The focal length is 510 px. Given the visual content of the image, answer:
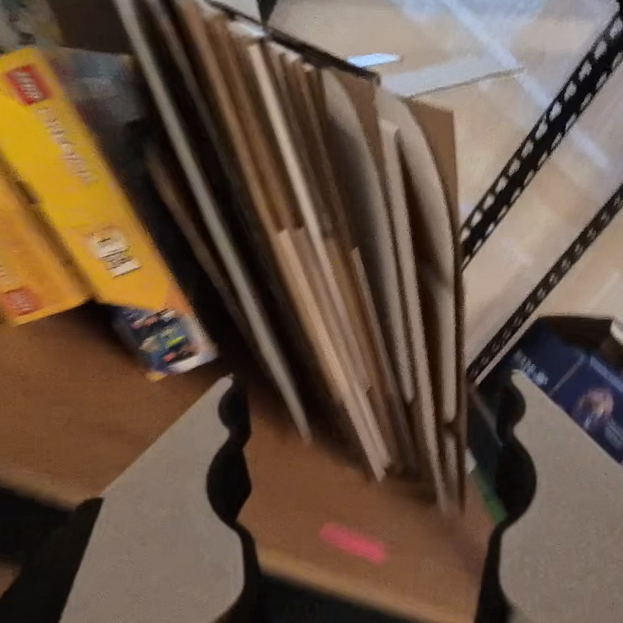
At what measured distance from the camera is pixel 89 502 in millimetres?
90

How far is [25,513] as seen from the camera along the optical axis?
0.256 metres

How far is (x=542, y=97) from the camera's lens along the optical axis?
0.795 metres

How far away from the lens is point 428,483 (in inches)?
17.09

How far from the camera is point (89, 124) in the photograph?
34.9cm

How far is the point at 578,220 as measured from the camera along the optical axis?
0.845 m

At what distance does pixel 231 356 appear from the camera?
467mm

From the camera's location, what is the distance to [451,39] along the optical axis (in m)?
0.798

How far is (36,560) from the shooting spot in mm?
78
